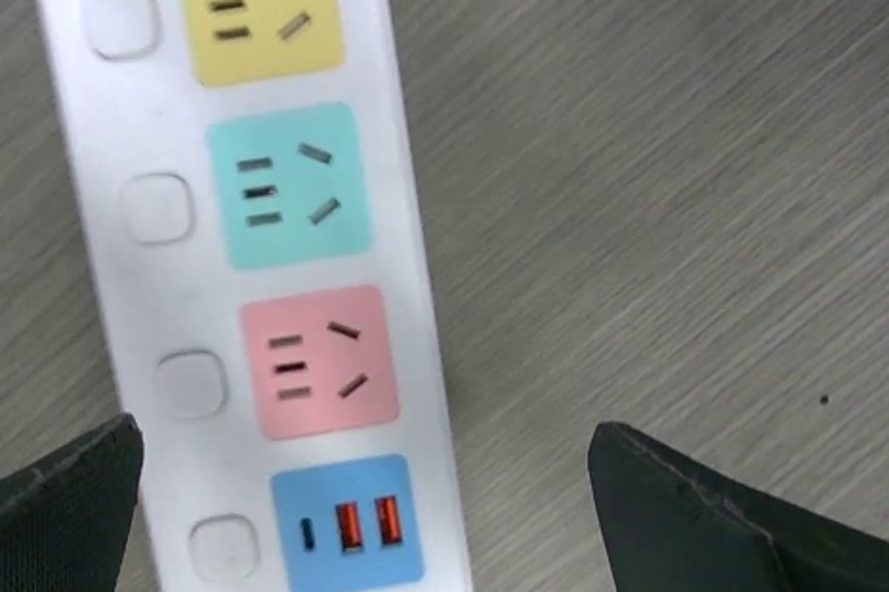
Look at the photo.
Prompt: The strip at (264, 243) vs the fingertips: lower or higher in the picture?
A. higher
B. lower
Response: A

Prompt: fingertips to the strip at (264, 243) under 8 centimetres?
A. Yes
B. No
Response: A

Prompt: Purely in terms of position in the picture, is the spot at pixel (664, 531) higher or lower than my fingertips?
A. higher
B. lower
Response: B

